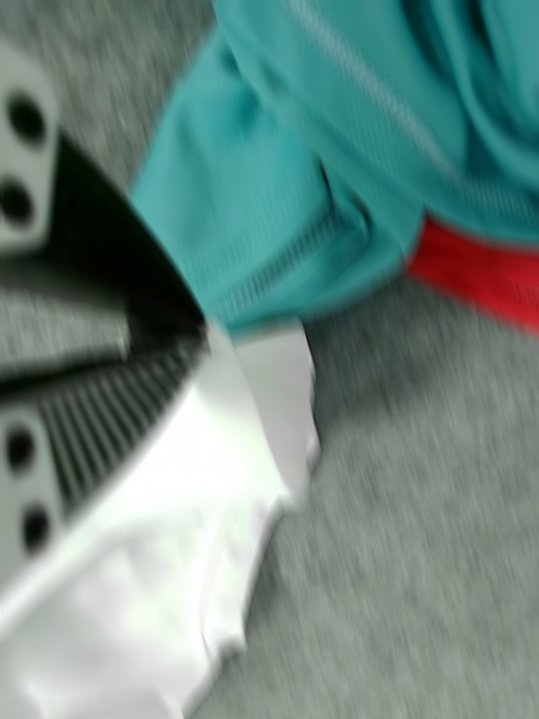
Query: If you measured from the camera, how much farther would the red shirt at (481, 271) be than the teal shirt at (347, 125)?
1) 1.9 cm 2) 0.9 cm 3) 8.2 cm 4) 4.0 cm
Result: 4
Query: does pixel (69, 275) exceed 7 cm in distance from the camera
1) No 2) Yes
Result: 2
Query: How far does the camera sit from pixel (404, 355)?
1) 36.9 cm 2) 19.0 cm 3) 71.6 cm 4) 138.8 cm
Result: 2
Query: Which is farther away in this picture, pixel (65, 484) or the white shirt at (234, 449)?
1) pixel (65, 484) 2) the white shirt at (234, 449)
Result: 2
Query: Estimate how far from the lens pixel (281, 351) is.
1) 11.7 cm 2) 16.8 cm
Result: 2
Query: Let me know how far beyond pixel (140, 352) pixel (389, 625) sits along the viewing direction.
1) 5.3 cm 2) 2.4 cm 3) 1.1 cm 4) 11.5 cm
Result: 4
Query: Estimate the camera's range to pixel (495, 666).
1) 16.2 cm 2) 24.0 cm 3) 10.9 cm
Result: 2
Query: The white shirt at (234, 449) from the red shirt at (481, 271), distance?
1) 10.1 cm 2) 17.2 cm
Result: 1
